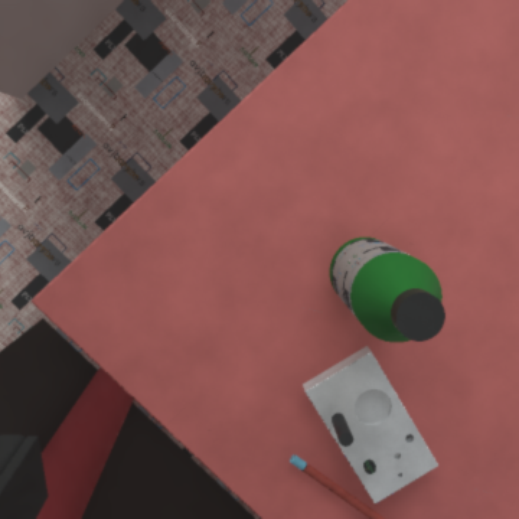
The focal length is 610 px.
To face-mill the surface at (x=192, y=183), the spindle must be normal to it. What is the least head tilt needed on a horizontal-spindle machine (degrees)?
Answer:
90
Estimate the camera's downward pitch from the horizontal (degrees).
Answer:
81
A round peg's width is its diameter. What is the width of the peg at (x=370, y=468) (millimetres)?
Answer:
11
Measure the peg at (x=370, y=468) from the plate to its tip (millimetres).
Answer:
6
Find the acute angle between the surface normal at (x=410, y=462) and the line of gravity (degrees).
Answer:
0
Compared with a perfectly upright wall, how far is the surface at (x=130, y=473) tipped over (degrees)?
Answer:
0
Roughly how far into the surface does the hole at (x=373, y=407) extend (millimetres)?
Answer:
5
